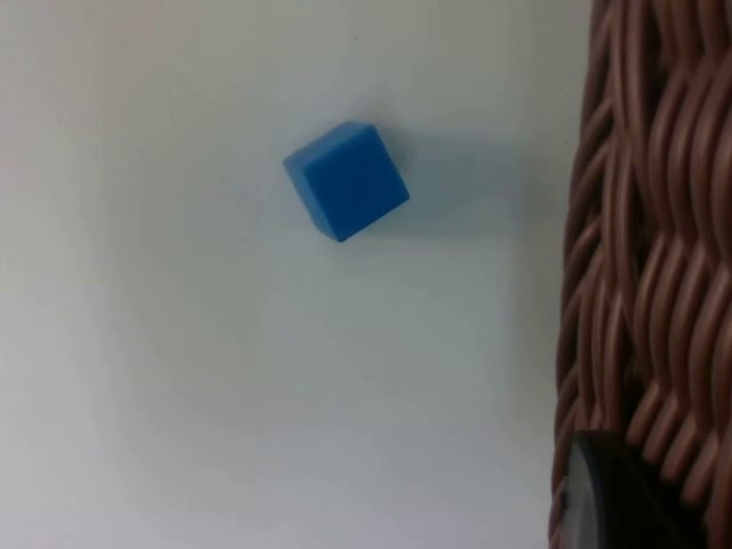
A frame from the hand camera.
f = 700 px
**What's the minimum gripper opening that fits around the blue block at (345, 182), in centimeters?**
The blue block at (345, 182): about 3.6 cm.

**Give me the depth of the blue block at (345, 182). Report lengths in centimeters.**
Approximately 23.7 cm.

